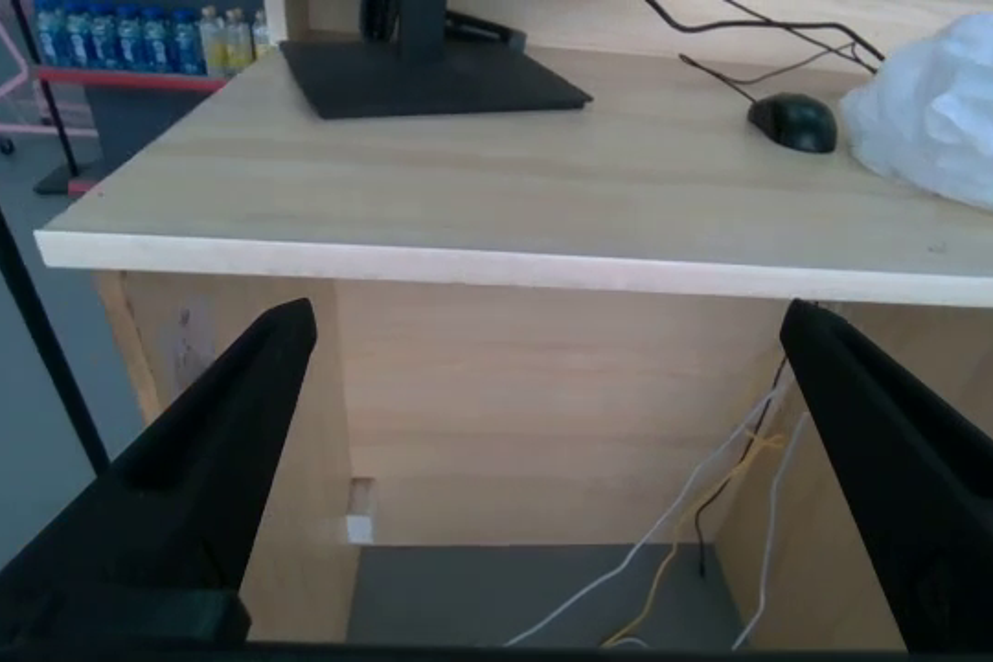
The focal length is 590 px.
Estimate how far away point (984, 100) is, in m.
0.339
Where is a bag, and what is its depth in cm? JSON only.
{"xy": [973, 113], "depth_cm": 34.2}
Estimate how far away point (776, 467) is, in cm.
100.9
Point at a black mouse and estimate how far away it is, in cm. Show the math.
Pixel: (793, 118)
Endpoints: (752, 106), (835, 134)
Apparent size = sqrt((835 - 752)**2 + (134 - 106)**2) = 88 px
True size ~ 7.0 cm
Distance = focal length * true size / apparent size = 590 * 7.0 / 88 = 46.9 cm
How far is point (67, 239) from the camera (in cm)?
26.0
